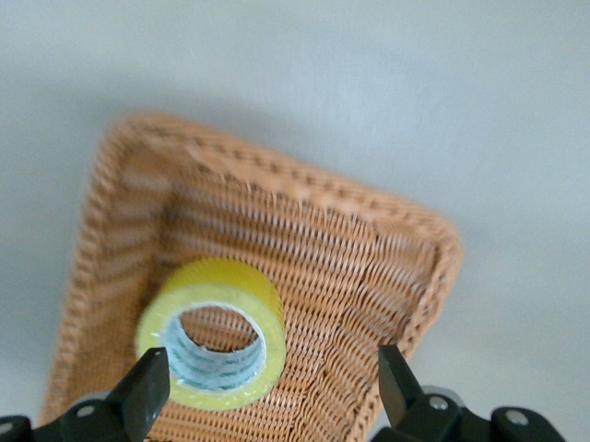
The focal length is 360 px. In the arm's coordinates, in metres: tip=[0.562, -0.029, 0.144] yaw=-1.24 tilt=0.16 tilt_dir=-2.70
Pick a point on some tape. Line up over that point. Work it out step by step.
Tape: pixel (226, 281)
Spot straight below the gripper: (279, 252)
Error right in the picture ≈ -0.037 m
Error up in the picture ≈ -0.006 m
Picture right, in the arm's axes = (cos(yaw), sin(yaw)) = (cos(-1.24), sin(-1.24)) = (0.325, -0.946)
Picture up, in the arm's axes = (-sin(yaw), cos(yaw)) = (0.946, 0.325)
Move = error right × picture right + error up × picture up = -0.037 × (0.325, -0.946) + (-0.006) × (0.946, 0.325) = (-0.018, 0.033) m
New position = tip + move = (0.562, -0.029) + (-0.018, 0.033) = (0.544, 0.004) m
Distance to move = √((-0.018)² + 0.033²) = 0.038 m
Lined up already (within 0.02 m)? 0.038 ≥ 0.02, so no
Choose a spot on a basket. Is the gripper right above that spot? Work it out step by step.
Basket: pixel (304, 180)
Spot straight below the gripper: (279, 252)
Error right in the picture ≈ 0.018 m
Error up in the picture ≈ 0.068 m
Picture right, in the arm's axes = (cos(yaw), sin(yaw)) = (cos(-1.24), sin(-1.24)) = (0.325, -0.946)
Picture up, in the arm's axes = (-sin(yaw), cos(yaw)) = (0.946, 0.325)
Move = error right × picture right + error up × picture up = 0.018 × (0.325, -0.946) + 0.068 × (0.946, 0.325) = (0.070, 0.005) m
New position = tip + move = (0.562, -0.029) + (0.070, 0.005) = (0.632, -0.024) m
Distance to move = √(0.070² + 0.005²) = 0.070 m
Lined up (within 0.02 m)? 0.070 ≥ 0.02, so no
